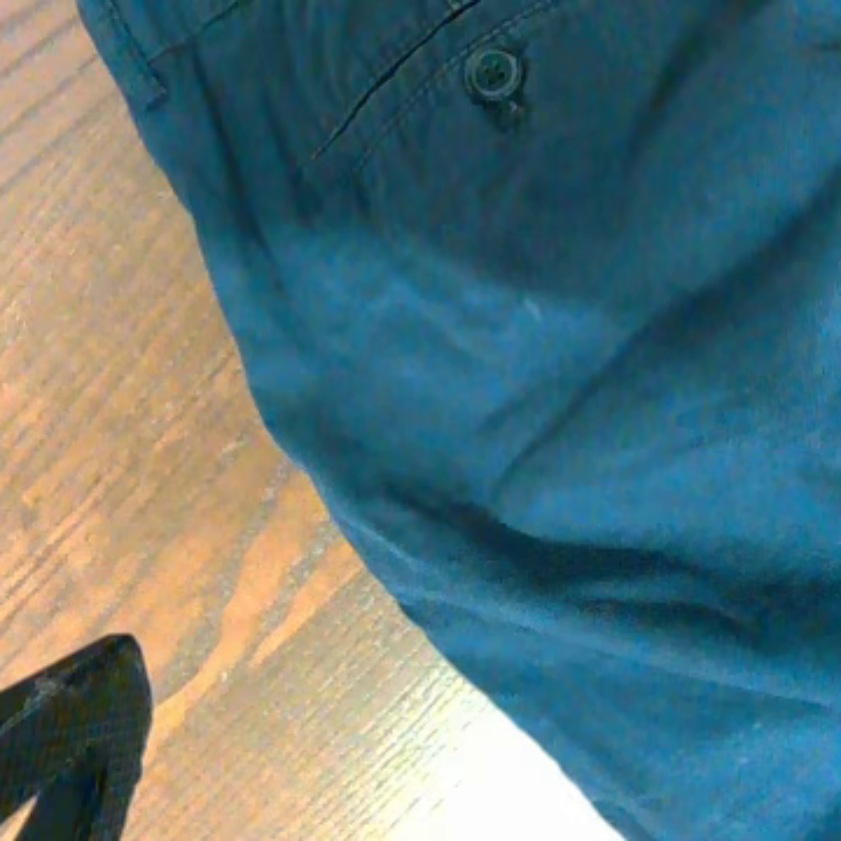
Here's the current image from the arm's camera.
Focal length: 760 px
- Which direction, up or down in its own view, must the hand go to point right at the navy garment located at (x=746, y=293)?
- Up
- What lateral offset do the fingertips have to make up to be aligned with the navy garment, in millimeters?
- 55 millimeters right
- How much does the wrist need to advance for the fingertips to be even with the navy garment, in millimeters?
- 106 millimeters
